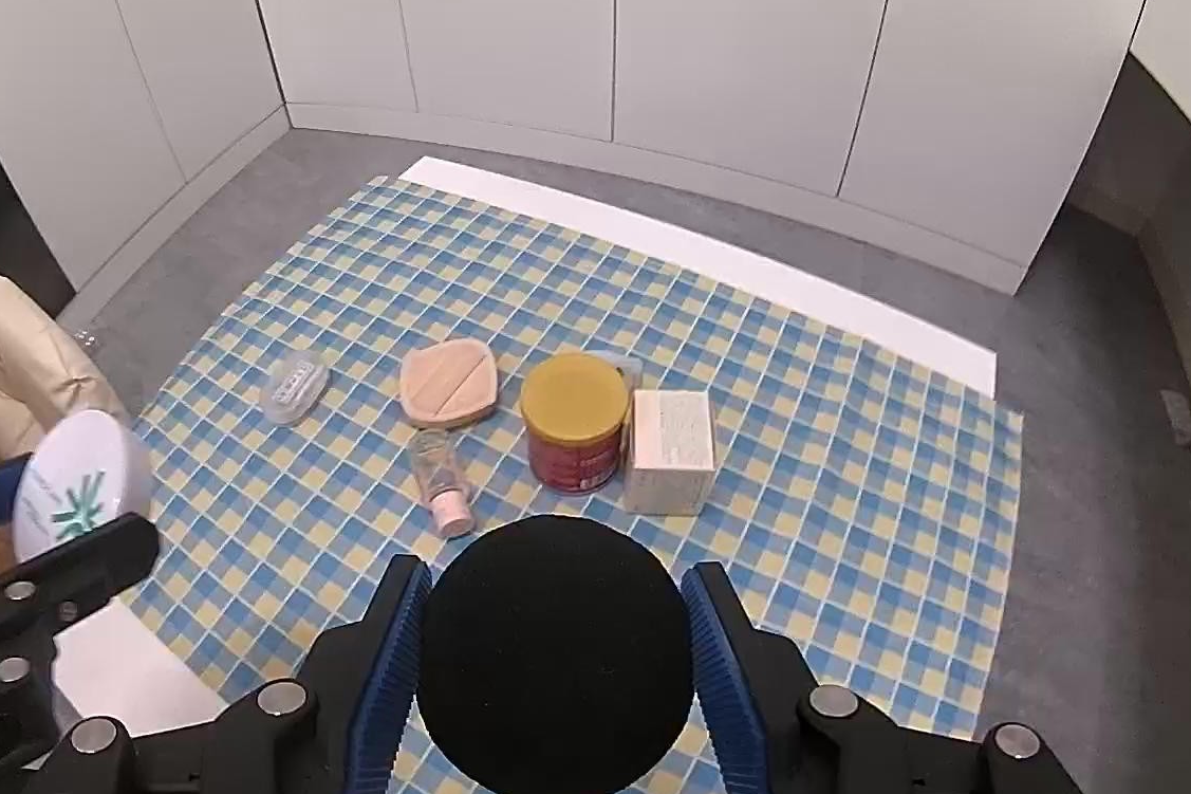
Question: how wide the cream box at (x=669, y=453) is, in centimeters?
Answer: That'd be about 4 cm.

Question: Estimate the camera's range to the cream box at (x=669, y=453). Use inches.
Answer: It's about 13 in away.

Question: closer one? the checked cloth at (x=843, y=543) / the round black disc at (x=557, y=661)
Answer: It looks like the round black disc is nearer.

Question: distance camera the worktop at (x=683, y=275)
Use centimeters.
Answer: Estimated at 48 cm.

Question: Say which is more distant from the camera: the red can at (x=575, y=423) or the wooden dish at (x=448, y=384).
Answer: The wooden dish, by depth.

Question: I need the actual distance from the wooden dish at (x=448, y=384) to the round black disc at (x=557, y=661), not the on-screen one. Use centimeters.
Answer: 30 cm or so.

